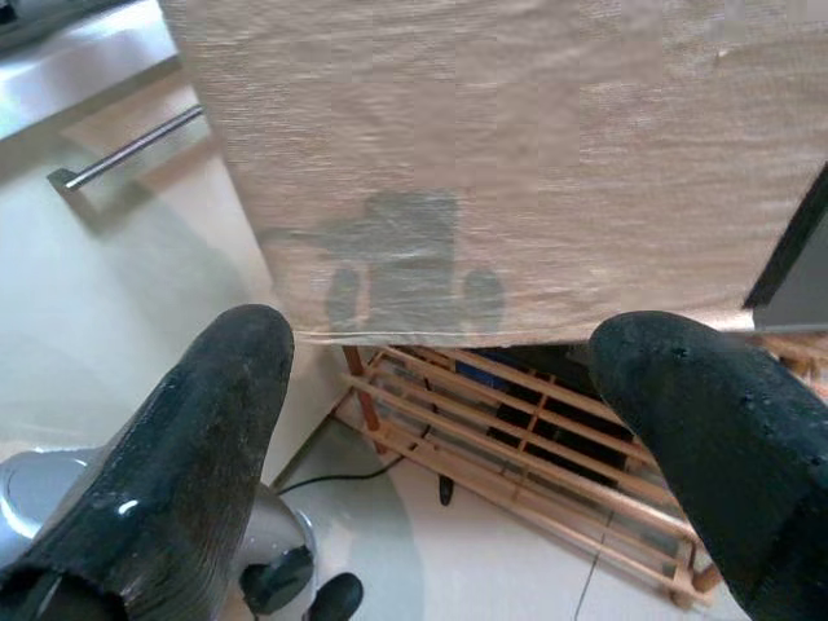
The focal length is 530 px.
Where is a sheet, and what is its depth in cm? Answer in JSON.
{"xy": [518, 130], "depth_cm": 24.7}
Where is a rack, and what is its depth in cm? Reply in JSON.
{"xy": [545, 452], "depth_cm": 78.0}
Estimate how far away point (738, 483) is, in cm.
6.8
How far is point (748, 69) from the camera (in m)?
0.217
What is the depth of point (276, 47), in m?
0.241
